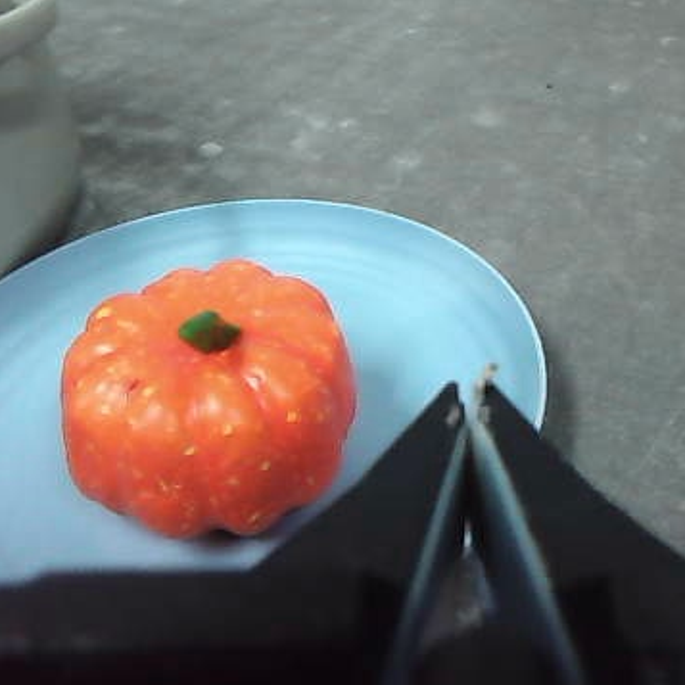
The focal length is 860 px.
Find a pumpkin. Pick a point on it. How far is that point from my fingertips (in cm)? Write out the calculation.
Where the fingertips would meet: pixel (469, 404), depth ~ 13.4 cm
Pumpkin: pixel (210, 392), depth ~ 22.1 cm
Forward = object depth - fingertip depth = 22.1 - 13.4 = 8.7 cm
Right of the fingertips ~ -6.6 cm
Down from the fingertips ~ 1.4 cm
Total distance = sqrt(forward**2 + right**2 + down**2) = sqrt(8.7**2 + (-6.6)**2 + 1.4**2) = 11.0 cm
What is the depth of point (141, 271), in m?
0.334
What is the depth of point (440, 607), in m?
0.102
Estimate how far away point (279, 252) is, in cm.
34.6
